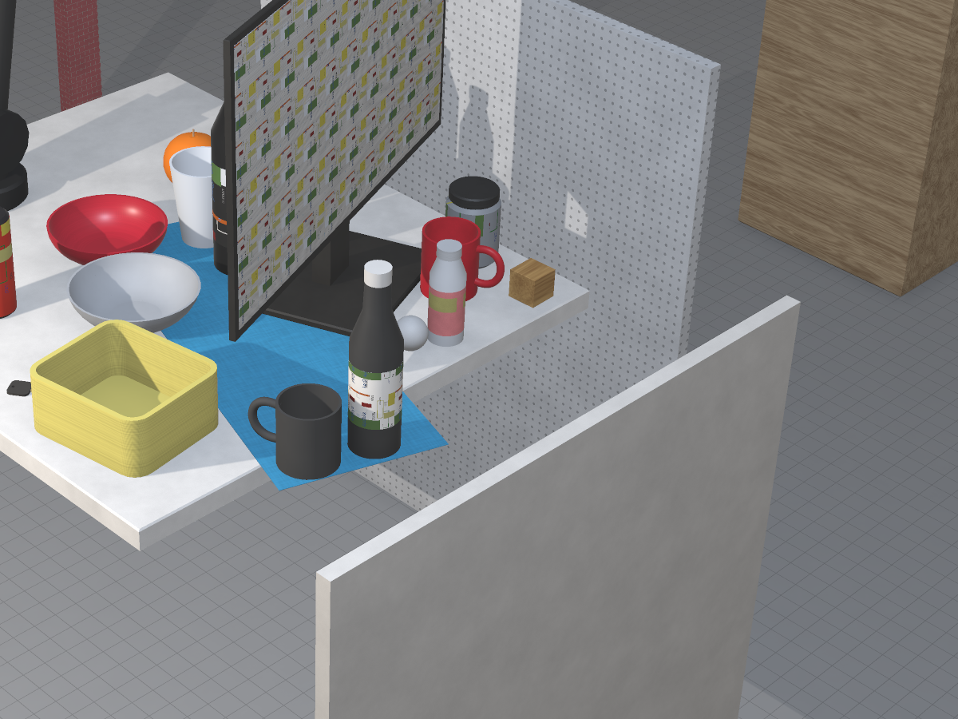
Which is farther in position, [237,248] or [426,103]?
[426,103]

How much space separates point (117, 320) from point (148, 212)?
1.084 ft

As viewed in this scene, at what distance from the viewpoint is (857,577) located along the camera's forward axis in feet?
11.156

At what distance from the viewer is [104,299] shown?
2.631 m

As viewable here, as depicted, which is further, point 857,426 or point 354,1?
point 857,426

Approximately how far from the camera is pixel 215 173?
2.643 metres

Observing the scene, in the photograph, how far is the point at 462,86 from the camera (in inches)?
119.38

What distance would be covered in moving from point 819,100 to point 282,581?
146.9 centimetres

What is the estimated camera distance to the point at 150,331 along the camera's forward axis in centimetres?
255.1

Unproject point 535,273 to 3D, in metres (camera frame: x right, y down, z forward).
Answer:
(0.070, -0.106, 2.670)

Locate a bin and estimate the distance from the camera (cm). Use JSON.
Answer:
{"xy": [128, 388], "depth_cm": 248.4}

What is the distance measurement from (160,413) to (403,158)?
0.609 metres

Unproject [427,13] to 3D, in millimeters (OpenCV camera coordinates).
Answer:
(-65, -440, 2737)

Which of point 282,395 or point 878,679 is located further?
point 878,679

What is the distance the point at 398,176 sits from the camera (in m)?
3.205

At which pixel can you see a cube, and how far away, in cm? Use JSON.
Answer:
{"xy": [532, 283], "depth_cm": 266.0}

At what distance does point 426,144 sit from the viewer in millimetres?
3134

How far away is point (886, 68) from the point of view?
155.08 inches

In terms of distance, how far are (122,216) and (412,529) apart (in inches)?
33.82
